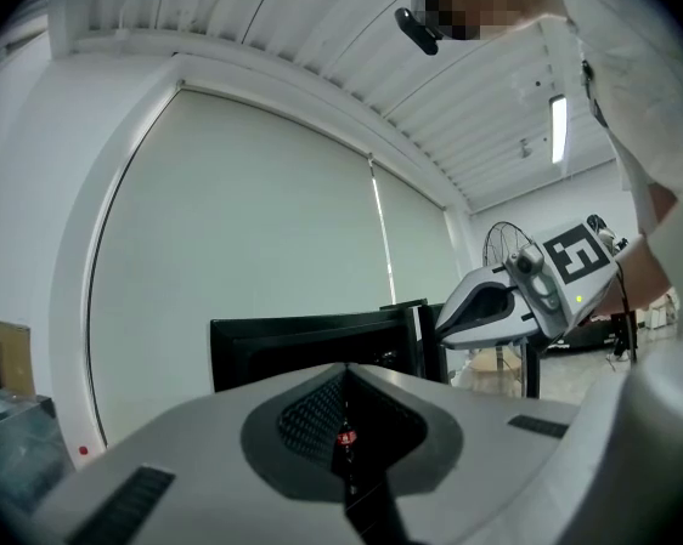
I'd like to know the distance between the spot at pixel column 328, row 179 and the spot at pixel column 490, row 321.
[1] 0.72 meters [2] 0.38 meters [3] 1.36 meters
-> 3
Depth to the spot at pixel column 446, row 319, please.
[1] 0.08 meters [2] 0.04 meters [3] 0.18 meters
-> 3
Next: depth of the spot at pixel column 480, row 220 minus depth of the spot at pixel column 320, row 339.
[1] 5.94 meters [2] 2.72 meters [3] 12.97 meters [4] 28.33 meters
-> 2
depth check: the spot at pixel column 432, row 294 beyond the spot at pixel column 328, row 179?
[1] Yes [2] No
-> 1
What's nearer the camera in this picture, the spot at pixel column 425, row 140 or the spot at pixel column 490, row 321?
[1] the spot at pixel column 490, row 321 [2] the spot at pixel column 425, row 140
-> 1
